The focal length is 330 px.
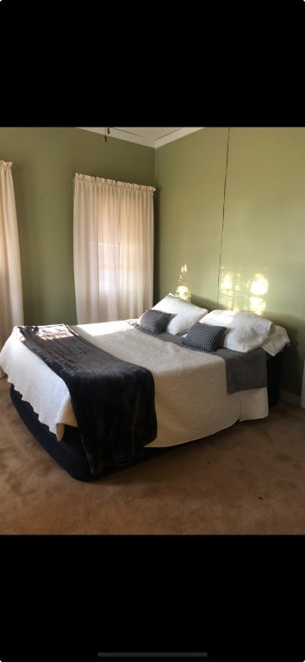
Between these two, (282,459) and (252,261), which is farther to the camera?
(252,261)

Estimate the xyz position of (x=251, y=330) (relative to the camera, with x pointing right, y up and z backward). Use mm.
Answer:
(800, 3, -2648)

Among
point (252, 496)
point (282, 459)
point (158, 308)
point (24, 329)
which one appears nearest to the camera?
point (252, 496)

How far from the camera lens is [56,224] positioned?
3.65 meters

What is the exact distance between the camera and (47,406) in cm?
191

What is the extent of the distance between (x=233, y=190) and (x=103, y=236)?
5.12 feet

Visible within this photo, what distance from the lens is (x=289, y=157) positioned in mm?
2723

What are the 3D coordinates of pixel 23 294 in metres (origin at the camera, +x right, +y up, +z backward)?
(-1.42, 0.40, -3.59)

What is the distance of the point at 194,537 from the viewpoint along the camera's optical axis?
1.50m

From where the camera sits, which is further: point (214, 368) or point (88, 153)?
point (88, 153)

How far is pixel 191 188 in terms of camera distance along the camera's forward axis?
3734mm

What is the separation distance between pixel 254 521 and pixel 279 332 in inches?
61.8

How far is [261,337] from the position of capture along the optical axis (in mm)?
2617

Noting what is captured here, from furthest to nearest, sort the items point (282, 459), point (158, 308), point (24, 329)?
point (158, 308), point (24, 329), point (282, 459)

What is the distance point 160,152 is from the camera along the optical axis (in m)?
4.13

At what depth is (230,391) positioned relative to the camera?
2.37m

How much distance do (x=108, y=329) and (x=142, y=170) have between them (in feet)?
7.57

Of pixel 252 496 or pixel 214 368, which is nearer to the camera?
pixel 252 496

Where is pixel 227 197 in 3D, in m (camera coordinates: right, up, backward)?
(0.75, 1.34, -3.30)

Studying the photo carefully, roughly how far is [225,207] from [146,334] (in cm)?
153

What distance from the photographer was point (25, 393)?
2.19 metres

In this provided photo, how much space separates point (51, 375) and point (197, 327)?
1.31 metres

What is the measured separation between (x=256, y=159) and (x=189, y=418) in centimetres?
239
